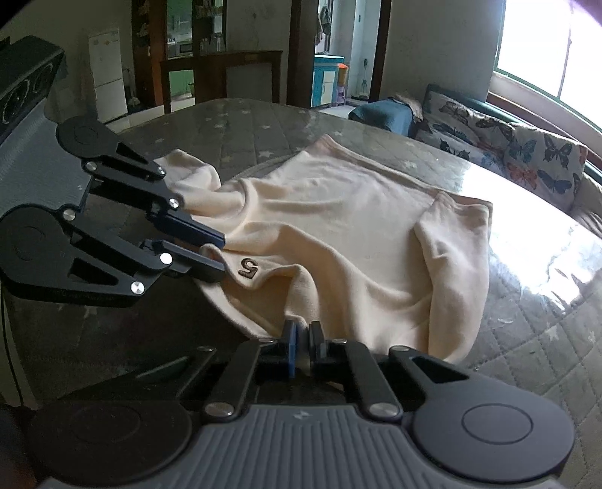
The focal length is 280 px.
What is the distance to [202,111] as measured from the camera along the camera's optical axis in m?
0.610

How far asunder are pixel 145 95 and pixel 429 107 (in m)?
4.250

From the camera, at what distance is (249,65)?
7.157 ft

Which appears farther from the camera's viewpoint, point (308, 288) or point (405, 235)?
point (405, 235)

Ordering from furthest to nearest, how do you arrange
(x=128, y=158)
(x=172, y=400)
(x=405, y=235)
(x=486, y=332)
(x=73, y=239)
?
(x=405, y=235)
(x=486, y=332)
(x=128, y=158)
(x=73, y=239)
(x=172, y=400)

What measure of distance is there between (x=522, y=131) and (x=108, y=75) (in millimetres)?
4616

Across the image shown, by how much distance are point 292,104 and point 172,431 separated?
105.80 inches

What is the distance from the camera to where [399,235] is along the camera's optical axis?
0.279 metres

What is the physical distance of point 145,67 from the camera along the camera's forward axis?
3110 mm

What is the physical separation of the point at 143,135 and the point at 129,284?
52.6 cm

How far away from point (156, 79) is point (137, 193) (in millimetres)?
4647

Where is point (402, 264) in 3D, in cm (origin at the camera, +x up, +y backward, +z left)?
(-0.3, -24.8, -9.3)

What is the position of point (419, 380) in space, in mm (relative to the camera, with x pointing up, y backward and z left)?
(-33, -68, -33)

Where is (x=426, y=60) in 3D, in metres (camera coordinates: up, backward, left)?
(1.396, -1.429, -0.869)

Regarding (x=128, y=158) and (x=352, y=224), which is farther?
(x=352, y=224)

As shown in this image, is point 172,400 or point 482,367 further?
point 482,367

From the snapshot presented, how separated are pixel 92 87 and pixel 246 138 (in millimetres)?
4063

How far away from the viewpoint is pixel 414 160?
437 millimetres

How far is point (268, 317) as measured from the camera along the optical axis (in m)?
0.172

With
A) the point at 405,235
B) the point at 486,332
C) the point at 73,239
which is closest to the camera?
the point at 73,239

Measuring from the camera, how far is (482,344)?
18.5 cm

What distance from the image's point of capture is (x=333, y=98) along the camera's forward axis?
324.7 cm

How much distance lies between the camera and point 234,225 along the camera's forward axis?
0.251 meters
